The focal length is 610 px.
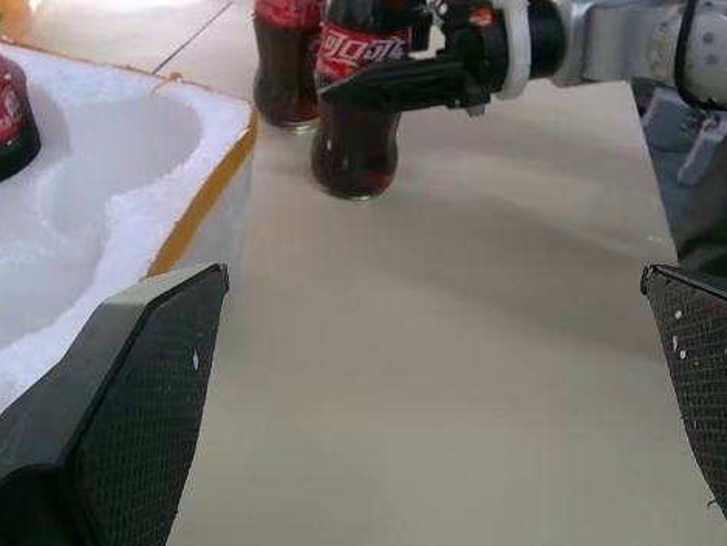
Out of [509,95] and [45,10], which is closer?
[509,95]

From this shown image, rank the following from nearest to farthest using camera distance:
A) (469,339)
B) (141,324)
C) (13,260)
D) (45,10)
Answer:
(141,324) < (13,260) < (469,339) < (45,10)

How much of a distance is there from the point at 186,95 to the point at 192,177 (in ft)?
0.193

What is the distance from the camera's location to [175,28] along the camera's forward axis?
539mm

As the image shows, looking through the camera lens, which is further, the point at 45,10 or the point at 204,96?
the point at 45,10

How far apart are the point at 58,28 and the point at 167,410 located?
1.773 feet

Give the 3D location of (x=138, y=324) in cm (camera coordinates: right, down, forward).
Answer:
(-2.7, 0.6, 7.3)

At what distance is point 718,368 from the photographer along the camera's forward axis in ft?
0.262

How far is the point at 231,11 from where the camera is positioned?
22.81 inches

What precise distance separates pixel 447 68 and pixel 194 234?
0.175 m

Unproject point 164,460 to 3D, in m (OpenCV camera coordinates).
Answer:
(-0.024, 0.023, 0.077)

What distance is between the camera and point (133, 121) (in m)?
0.260

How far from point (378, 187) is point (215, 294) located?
290mm

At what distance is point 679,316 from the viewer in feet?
0.297

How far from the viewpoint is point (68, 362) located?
0.227ft

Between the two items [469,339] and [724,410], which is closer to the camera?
[724,410]

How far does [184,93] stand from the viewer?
265mm

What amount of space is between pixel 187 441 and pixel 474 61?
0.947ft

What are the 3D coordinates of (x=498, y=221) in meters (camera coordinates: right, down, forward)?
(0.085, -0.032, 0.381)

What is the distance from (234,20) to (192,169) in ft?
1.300

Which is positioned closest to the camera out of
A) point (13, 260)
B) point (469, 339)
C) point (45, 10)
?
point (13, 260)

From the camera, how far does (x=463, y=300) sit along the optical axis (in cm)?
32.8

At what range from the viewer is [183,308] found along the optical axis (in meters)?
0.085
